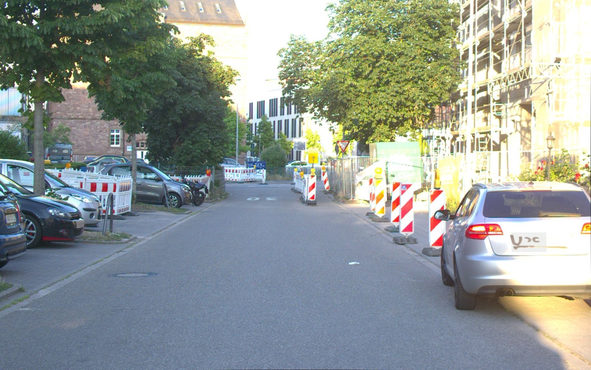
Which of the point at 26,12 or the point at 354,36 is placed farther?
the point at 354,36

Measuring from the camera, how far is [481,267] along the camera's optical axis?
10.9m

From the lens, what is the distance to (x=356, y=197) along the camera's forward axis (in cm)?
4895

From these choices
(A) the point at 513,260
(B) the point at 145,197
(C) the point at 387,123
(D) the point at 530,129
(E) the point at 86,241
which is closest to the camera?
(A) the point at 513,260

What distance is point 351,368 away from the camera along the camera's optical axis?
27.7 ft

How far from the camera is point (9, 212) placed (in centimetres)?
1390

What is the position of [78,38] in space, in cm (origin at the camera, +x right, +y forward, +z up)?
(-454, 2230, 300)

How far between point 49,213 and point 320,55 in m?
32.8

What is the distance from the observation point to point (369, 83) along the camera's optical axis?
4900cm

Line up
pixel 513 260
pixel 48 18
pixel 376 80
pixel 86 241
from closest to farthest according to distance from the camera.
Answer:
pixel 513 260 → pixel 86 241 → pixel 48 18 → pixel 376 80

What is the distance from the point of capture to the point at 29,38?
19.7 m

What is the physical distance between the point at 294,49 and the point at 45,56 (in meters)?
31.1

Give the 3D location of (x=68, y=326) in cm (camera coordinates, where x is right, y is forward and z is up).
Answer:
(-224, 1052, -144)

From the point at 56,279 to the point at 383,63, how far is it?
114 feet

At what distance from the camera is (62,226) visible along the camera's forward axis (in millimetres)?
18857

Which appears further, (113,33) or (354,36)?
(354,36)

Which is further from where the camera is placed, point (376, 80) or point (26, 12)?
point (376, 80)

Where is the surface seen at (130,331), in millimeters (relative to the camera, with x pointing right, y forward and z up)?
(-1592, 10273, -1449)

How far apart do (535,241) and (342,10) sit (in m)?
39.7

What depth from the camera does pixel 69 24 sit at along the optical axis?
67.2 ft

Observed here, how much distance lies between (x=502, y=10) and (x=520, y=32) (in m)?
7.21

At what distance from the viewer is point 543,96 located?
35.7 m

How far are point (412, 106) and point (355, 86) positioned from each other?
3238 mm
